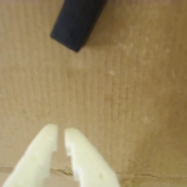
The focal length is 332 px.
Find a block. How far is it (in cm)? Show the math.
Position in the image: (77, 21)
Endpoints: (60, 10), (93, 27)
Size in the image = sqrt((93 - 60)^2 + (27 - 10)^2) = 37 px
Actual size: about 1.5 cm
Distance from the camera = focal length * actual size / size in the image = 332 * 1.5 / 37 = 13.5 cm
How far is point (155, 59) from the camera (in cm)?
16.6
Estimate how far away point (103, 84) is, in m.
0.173
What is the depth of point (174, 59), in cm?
16.6
